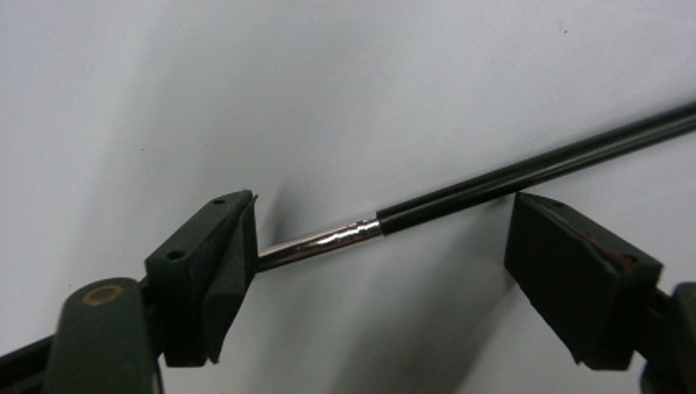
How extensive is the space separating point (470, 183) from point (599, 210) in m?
0.037

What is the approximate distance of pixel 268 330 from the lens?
4.48 inches

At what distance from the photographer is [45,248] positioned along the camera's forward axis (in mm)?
118

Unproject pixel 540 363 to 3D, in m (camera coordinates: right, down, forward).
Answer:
(0.058, 0.050, 0.106)

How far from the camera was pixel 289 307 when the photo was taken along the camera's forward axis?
0.368 ft

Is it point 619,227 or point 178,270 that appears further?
point 619,227

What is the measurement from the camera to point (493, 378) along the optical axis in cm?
10.9

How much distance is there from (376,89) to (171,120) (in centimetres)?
6.3

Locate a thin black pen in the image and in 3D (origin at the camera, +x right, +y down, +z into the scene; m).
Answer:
[526, 173], at (0.048, -0.007, 0.097)

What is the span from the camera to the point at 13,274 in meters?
0.121

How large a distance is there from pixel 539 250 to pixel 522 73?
0.049m

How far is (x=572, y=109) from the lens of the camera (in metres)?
0.096

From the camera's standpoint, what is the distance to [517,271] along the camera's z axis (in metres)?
0.087

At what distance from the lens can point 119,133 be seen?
111 millimetres

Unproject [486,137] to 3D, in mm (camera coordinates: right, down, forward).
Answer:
(39, -17, 99)

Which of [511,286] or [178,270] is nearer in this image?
[178,270]

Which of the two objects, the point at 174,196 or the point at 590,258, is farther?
the point at 174,196

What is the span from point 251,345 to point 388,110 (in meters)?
0.085
